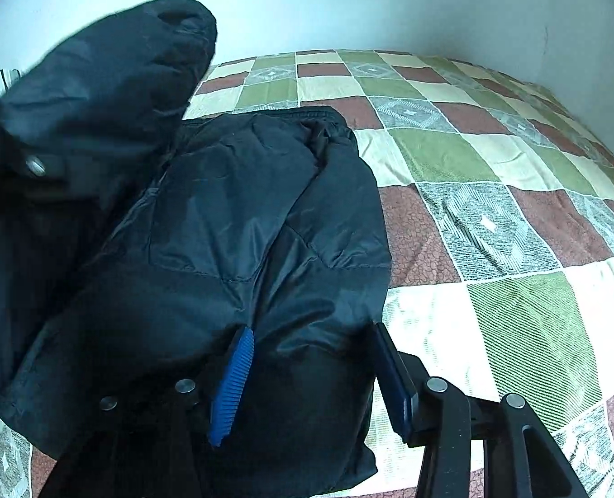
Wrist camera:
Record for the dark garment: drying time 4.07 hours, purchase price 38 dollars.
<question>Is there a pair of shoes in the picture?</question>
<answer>No, there are no shoes in view.</answer>
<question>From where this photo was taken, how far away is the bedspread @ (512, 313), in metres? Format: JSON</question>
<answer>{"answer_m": 0.132}</answer>
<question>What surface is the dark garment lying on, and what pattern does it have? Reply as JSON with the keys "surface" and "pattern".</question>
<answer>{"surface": "bed", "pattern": "patchwork of checks"}</answer>
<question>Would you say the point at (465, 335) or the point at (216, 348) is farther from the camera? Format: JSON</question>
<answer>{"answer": "point at (465, 335)"}</answer>
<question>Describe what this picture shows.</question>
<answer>Black gripper jaws, one with a blue ridged pad, are at a dark padded garment on a bed with a green, brown and white checked cover.</answer>
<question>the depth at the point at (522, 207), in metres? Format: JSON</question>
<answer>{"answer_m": 0.195}</answer>
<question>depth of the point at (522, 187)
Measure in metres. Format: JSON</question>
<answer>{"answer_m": 0.213}</answer>
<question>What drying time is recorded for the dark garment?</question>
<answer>4.07 hours</answer>
